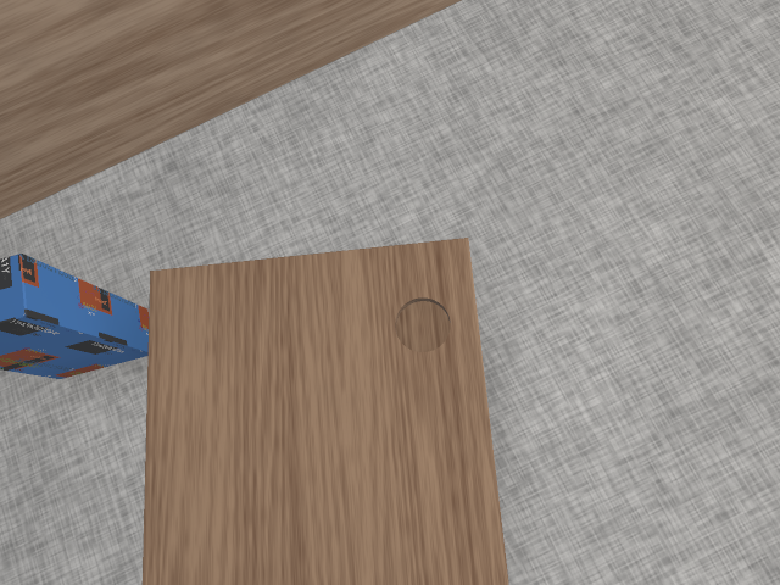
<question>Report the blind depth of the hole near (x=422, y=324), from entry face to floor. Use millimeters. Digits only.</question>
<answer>9</answer>
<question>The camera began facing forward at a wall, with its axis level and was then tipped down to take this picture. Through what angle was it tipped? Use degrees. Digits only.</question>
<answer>75</answer>
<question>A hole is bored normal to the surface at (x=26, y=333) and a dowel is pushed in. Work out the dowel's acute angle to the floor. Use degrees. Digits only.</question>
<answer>0</answer>
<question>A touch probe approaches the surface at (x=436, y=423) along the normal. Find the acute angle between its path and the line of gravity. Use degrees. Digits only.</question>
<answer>0</answer>
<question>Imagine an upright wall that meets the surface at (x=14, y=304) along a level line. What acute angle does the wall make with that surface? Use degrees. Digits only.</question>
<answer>90</answer>
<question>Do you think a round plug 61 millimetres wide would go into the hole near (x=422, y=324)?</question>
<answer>nope</answer>
